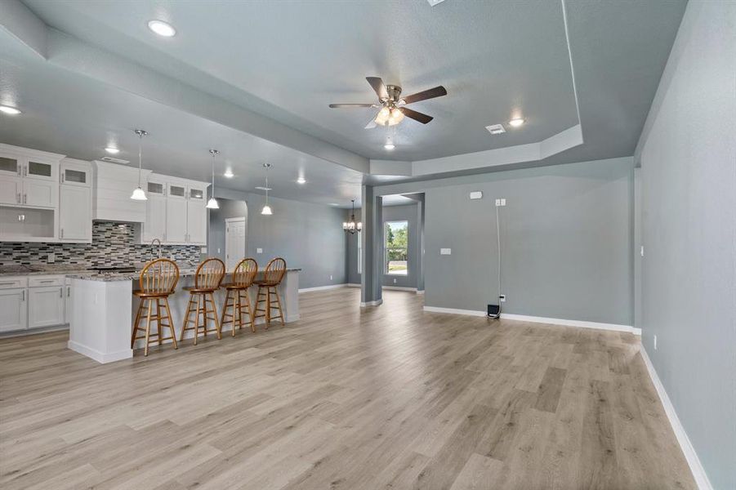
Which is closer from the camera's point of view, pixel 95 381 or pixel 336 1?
pixel 336 1

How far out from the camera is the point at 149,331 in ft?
14.0

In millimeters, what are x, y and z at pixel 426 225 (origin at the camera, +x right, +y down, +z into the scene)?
(1164, -380, 7301)

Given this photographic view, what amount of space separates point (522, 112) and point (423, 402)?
11.4 feet

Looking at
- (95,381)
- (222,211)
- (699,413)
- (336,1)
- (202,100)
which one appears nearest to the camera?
(699,413)

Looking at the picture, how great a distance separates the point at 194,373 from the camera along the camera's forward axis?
11.3 feet

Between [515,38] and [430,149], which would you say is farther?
[430,149]

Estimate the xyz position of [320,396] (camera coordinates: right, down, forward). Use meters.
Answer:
(-0.38, 1.20, 2.93)

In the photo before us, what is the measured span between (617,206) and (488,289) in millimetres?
2333

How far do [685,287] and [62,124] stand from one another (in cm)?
591

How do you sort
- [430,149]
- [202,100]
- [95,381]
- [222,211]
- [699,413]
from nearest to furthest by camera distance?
[699,413] < [95,381] < [202,100] < [430,149] < [222,211]

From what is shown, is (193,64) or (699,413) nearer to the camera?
(699,413)

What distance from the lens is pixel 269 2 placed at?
249cm

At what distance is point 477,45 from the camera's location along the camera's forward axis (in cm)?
298

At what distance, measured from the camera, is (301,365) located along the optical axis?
146 inches

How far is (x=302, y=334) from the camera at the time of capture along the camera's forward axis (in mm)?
5086

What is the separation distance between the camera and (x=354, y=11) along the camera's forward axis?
2.55 metres

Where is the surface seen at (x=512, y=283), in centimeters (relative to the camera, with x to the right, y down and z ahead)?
(247, 66, 631)

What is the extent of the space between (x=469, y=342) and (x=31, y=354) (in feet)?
16.5

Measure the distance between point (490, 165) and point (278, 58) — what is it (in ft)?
13.2

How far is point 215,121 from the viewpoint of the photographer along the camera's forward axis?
3.98 metres

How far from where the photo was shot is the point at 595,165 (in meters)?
5.63

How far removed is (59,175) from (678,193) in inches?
290
